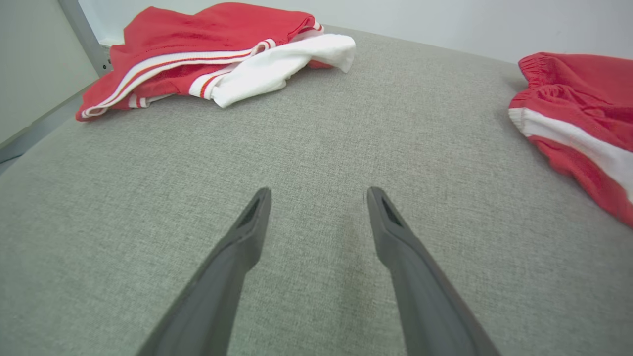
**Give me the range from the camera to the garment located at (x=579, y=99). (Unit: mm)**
About 174 millimetres from the camera.

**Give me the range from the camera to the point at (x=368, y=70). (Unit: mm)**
About 245 millimetres from the camera.

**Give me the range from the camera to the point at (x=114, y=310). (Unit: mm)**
About 114 millimetres from the camera.

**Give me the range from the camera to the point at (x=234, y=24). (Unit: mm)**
About 216 millimetres from the camera.

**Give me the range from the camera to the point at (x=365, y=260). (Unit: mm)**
About 129 millimetres from the camera.

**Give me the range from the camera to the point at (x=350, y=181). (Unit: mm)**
About 155 millimetres from the camera.

